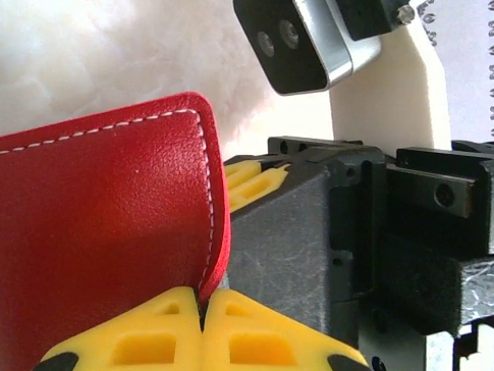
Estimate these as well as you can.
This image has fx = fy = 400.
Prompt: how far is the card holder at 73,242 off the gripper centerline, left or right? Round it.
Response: left: 1 inch

